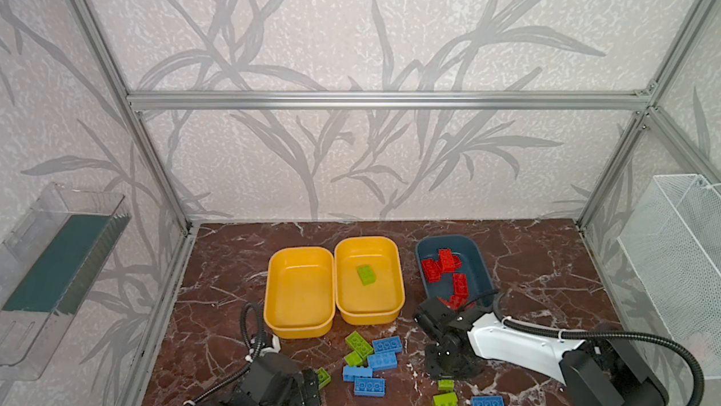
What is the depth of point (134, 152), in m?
1.03
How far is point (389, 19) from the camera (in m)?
0.85
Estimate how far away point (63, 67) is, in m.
0.79
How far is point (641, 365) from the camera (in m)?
0.51
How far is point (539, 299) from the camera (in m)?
1.07
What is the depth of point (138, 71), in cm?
92.2
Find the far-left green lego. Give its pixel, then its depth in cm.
(367, 275), 110.0 cm
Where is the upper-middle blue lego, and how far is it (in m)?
(380, 359), 0.938 m
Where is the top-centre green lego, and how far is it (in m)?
(360, 349), 0.953 m
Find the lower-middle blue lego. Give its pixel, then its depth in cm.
(362, 387), 90.2 cm
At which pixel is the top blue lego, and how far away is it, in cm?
(383, 346), 96.2 cm
